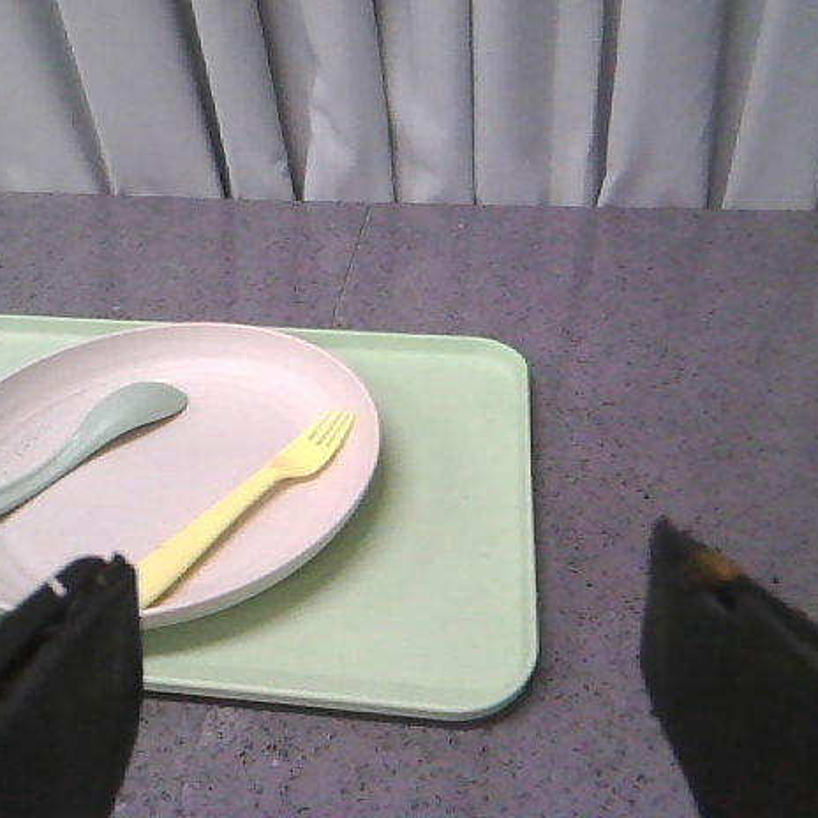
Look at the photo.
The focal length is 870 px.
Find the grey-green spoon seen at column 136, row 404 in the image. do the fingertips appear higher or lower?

Lower.

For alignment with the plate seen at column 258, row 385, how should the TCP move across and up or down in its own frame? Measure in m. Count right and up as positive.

(-0.070, -0.112)

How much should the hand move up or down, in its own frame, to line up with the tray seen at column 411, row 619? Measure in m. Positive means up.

-0.156

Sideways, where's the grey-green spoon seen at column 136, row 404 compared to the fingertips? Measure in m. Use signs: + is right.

-0.131

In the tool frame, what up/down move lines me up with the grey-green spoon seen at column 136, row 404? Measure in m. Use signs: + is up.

-0.110

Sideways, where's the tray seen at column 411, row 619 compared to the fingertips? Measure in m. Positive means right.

0.014

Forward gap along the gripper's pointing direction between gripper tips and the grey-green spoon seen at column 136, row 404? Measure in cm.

33.8

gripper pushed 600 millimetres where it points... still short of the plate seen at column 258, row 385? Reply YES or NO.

NO.

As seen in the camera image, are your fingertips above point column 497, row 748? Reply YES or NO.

YES.

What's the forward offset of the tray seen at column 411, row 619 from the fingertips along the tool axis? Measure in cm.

21.1

